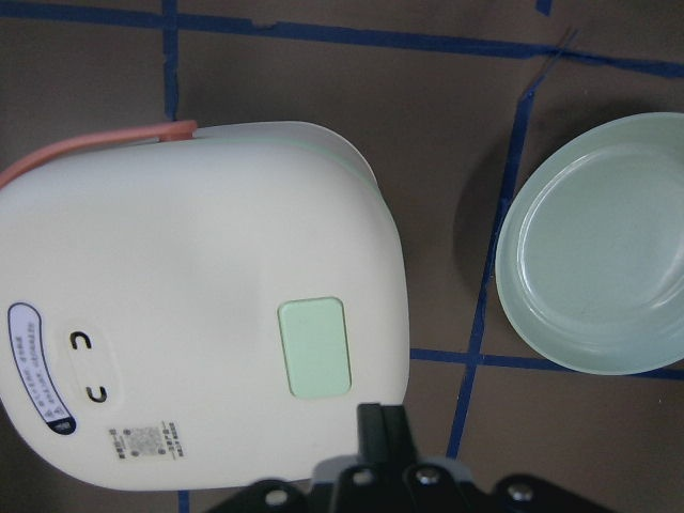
How much distance separates the camera from the button at 314,348 (centimeters)?
19.7
I'd like to know the distance between the spot at pixel 79,282 and the button at 314,348. In centimeters, please.
9.4
In this picture, how far from the camera is the spot at pixel 183,345 (centimeters)?
19.7
How far is the spot at pixel 79,282 from where the picture was taken (centimeters)?
18.9
distance camera the spot at pixel 185,244
In centimeters, please.
18.6
What depth would a depth sensor at the camera report for the spot at pixel 595,32 (centimeters)?
32.6
The spot at pixel 21,278 and the spot at pixel 185,244: distance (centimeters)?
6.5
